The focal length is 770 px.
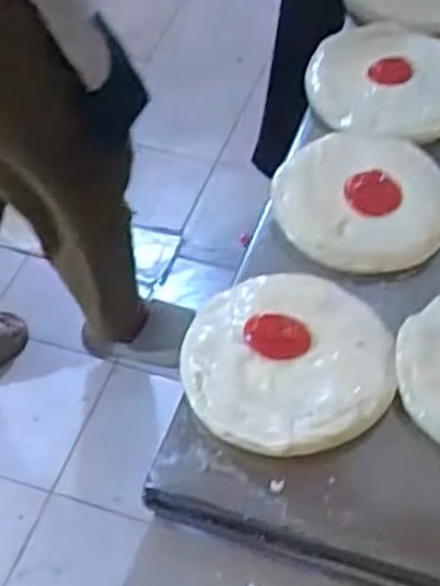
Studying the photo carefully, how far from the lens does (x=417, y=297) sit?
0.617 meters

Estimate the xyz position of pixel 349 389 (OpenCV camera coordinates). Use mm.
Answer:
(92, 70, 545)

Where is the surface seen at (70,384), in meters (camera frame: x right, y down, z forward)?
(-0.295, 0.182, 1.498)

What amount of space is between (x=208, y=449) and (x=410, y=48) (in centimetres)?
47.3

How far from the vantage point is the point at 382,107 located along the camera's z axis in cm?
74.5

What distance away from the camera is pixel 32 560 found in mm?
1267

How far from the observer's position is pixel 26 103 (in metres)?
0.945

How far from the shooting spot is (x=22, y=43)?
85.2 centimetres

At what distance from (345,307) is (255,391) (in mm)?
110

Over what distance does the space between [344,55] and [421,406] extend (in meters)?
0.402

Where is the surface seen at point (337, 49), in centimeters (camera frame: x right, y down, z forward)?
(11.4, -23.0, 81.4)

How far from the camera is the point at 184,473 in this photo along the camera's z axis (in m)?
0.519

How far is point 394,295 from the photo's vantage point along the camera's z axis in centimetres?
62.4

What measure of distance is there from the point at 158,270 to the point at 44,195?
0.679 metres

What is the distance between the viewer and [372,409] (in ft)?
1.767

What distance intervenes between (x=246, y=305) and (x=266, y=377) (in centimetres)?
6.2

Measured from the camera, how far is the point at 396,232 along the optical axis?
2.154 ft

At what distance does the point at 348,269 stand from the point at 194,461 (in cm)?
21.3
